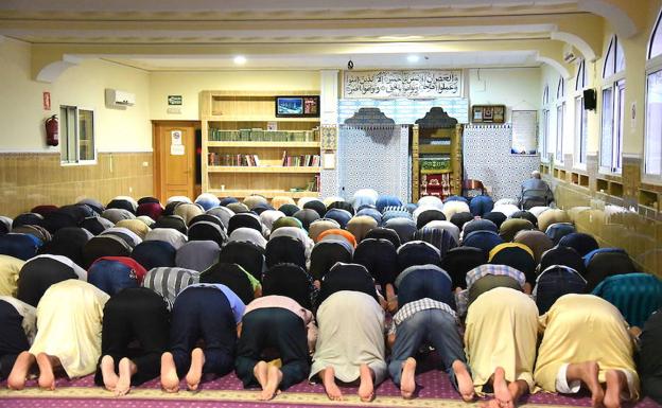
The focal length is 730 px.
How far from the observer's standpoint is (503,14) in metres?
8.28

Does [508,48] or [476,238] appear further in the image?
[508,48]

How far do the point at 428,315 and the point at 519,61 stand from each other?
9.64 m

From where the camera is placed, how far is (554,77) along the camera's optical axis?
12266mm

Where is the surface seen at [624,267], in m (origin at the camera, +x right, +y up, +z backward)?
(2.42, -0.53, -6.04)

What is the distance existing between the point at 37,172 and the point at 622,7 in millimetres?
8055

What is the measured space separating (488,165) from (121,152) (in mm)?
6836

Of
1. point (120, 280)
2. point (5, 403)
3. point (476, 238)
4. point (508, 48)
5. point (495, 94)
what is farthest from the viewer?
point (495, 94)

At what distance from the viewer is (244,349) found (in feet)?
15.4

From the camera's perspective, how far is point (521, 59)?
1302 cm

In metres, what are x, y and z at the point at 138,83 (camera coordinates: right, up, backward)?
(-3.74, 2.35, -14.20)

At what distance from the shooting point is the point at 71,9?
773cm

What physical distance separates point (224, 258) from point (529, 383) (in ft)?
10.1

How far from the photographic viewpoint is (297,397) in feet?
14.6

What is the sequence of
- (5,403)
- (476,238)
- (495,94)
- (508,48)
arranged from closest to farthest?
(5,403) → (476,238) → (508,48) → (495,94)

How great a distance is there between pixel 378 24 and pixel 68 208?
4.69m

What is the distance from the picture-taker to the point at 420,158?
560 inches

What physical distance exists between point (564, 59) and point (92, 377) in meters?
8.02

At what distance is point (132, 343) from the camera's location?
539 cm

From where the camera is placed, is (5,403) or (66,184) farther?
(66,184)

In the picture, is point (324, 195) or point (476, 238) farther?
point (324, 195)

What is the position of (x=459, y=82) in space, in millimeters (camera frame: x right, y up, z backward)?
(2430, 2300, -13805)

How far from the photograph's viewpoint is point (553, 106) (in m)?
12.3
